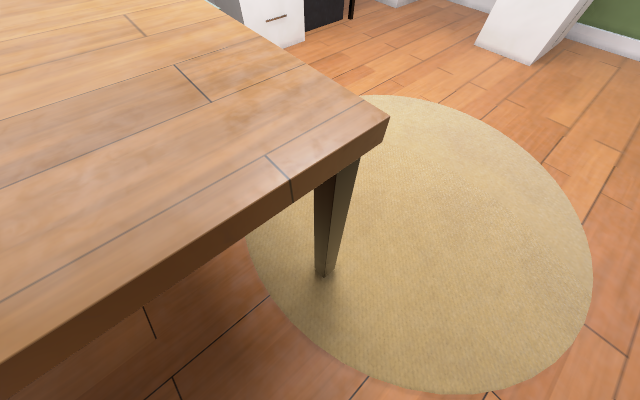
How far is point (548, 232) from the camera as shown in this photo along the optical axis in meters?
1.046

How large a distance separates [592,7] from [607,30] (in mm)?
244

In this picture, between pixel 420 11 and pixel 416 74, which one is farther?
pixel 420 11

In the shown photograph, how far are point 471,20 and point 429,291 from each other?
296.8cm

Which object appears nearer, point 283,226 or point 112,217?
point 112,217

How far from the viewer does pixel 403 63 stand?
189.0 centimetres

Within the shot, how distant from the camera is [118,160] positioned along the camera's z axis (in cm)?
27.0

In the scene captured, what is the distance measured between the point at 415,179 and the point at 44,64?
4.183 feet

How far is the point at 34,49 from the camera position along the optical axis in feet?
1.354

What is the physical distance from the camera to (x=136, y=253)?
20.8cm

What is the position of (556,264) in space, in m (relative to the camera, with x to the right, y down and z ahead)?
(0.999, 0.272, 0.963)

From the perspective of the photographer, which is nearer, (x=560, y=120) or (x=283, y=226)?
(x=283, y=226)

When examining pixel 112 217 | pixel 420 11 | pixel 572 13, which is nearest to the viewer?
pixel 112 217

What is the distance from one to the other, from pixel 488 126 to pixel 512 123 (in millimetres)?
183

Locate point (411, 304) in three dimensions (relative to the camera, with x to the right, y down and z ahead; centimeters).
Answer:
(34.8, 39.7, 86.8)

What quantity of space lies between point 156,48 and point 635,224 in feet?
6.429

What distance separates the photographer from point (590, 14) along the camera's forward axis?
2.053 meters

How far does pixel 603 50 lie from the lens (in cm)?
208.3

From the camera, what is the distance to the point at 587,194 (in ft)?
3.861

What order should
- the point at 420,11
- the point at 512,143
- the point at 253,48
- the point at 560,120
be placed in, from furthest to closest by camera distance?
the point at 420,11, the point at 560,120, the point at 512,143, the point at 253,48

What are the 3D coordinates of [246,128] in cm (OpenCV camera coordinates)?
(-9.8, -9.5, 30.5)

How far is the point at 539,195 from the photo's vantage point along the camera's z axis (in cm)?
116.1

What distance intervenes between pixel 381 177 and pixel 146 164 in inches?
42.61
